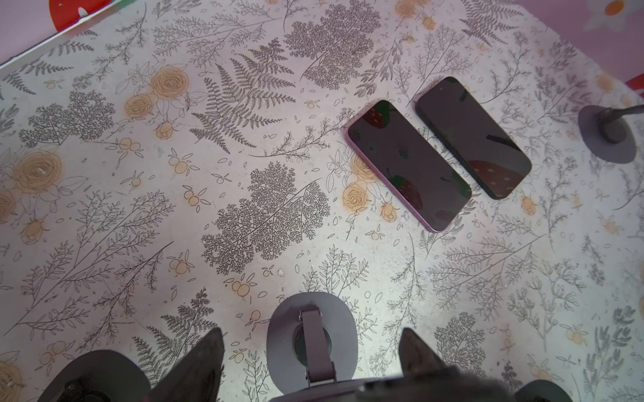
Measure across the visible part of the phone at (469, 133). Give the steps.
Physical span ≈ 14.1 cm
Endpoints: (429, 89), (517, 185)
Span in the image = √((517 - 429)² + (185 - 89)²) = 130 px
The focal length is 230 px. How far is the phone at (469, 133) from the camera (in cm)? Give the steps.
Depth = focal length · physical span / span in the image = 230 · 14.1 / 130 = 24.9 cm
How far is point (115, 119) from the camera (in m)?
0.23
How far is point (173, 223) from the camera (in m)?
0.21
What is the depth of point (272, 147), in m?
0.24
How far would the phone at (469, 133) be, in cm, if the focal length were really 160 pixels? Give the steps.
Depth = focal length · physical span / span in the image = 160 · 14.1 / 130 = 17.4 cm
